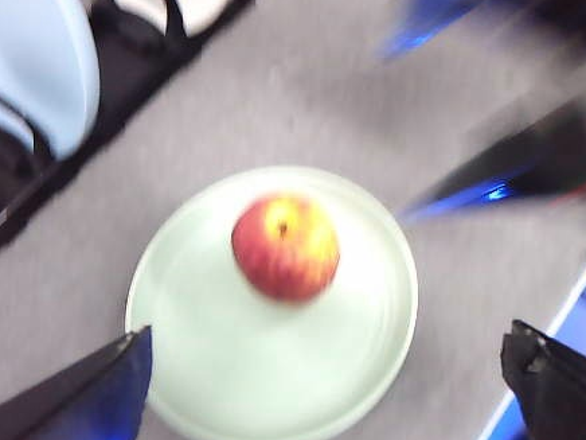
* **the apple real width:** 7.4 centimetres.
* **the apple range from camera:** 37.9 centimetres.
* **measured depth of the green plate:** 41.1 centimetres.
